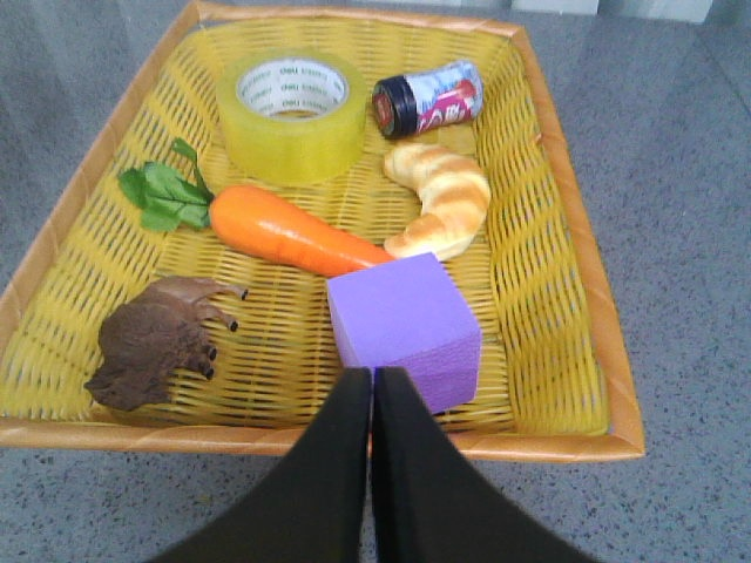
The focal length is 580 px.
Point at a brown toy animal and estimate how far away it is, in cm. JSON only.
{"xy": [155, 334], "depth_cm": 28.8}
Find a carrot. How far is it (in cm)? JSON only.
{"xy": [254, 222], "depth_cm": 34.5}
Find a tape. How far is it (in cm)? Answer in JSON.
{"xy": [293, 104], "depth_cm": 46.9}
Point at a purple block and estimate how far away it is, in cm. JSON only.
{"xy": [400, 311], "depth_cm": 27.0}
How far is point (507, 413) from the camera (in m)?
0.30
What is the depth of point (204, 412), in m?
0.29
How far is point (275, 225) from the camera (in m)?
0.34
